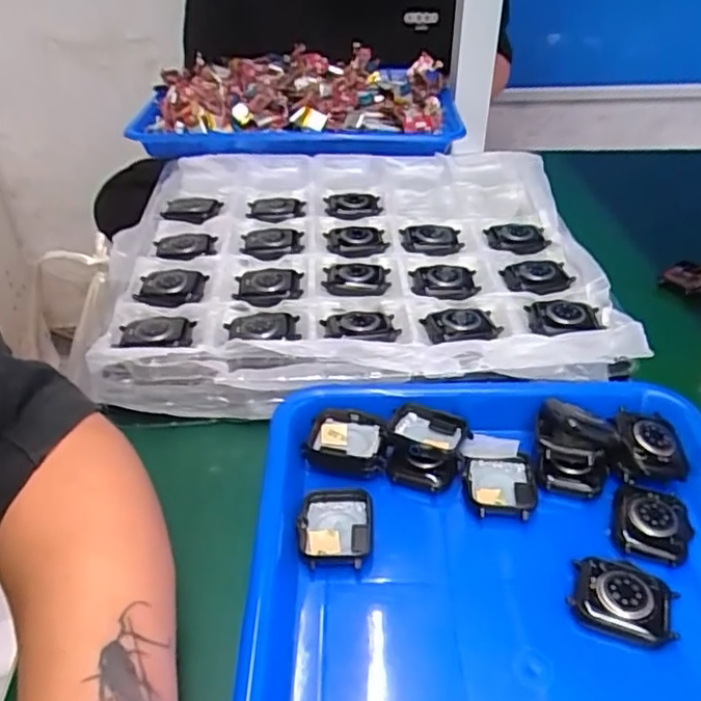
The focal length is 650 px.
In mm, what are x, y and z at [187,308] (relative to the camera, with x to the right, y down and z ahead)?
(-111, -28, 442)

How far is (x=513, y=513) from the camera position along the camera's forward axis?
33.6cm

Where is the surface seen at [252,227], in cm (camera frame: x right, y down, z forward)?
(-7.9, -9.8, 52.6)

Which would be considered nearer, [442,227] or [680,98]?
[442,227]

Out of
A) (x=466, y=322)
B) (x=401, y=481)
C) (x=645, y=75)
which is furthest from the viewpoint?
(x=645, y=75)

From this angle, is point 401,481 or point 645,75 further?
point 645,75

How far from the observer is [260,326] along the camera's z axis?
416mm

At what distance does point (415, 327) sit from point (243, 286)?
12.8cm

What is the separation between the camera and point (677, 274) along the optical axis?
52.3cm

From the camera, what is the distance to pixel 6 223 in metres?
1.40

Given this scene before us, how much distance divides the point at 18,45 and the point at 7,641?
102.8 cm

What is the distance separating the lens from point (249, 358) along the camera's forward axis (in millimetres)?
396

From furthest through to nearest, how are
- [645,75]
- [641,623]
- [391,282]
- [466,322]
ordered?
1. [645,75]
2. [391,282]
3. [466,322]
4. [641,623]

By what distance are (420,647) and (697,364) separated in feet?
2.55

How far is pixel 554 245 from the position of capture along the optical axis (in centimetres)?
49.5

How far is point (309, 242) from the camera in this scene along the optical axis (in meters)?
0.51

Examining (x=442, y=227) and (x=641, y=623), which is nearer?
(x=641, y=623)

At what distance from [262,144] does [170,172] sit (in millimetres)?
91

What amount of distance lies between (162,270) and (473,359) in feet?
0.77

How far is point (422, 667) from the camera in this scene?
0.29m

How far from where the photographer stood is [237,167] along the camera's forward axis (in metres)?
0.61

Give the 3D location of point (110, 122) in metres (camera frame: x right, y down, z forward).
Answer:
(-0.423, -0.403, 1.164)

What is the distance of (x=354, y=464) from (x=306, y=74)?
0.54 metres
